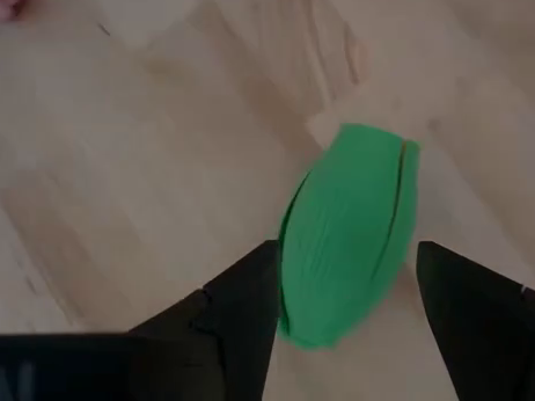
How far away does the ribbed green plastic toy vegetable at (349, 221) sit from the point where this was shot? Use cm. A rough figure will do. About 14 centimeters
